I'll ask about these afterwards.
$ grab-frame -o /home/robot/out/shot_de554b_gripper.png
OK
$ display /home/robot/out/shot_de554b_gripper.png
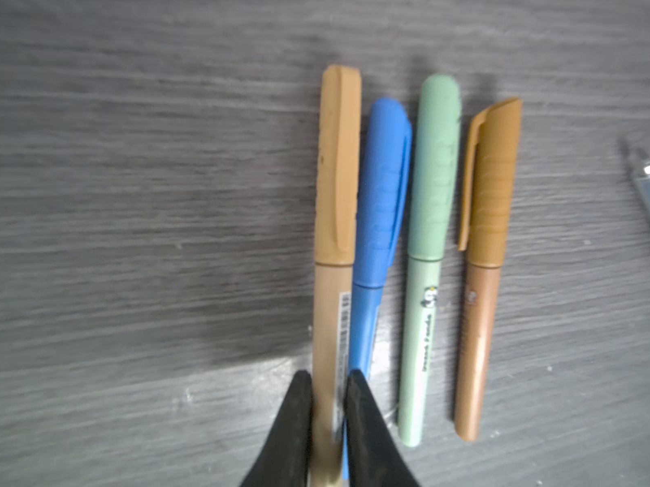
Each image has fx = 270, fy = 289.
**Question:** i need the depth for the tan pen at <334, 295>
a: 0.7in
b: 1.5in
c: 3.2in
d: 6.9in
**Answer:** c

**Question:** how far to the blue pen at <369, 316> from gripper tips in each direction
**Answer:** Right: 0.6in, up: 0.7in, forward: 0.5in

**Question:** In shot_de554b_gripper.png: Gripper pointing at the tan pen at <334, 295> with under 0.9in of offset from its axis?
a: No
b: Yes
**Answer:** a

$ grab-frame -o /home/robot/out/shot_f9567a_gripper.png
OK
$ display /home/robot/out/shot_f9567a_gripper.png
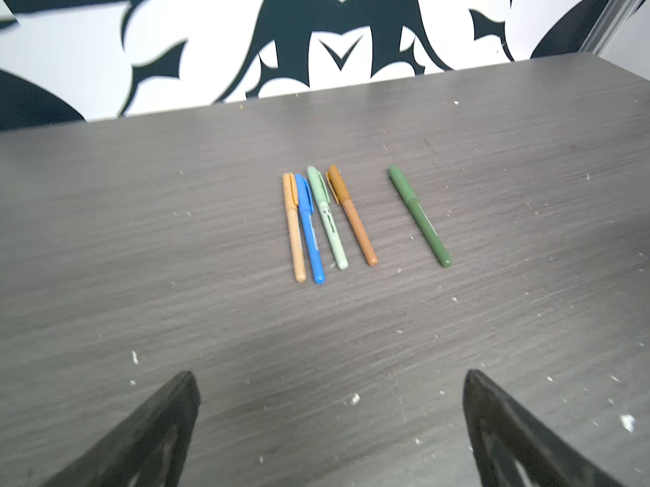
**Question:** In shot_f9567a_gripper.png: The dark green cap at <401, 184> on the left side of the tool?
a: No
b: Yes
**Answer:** a

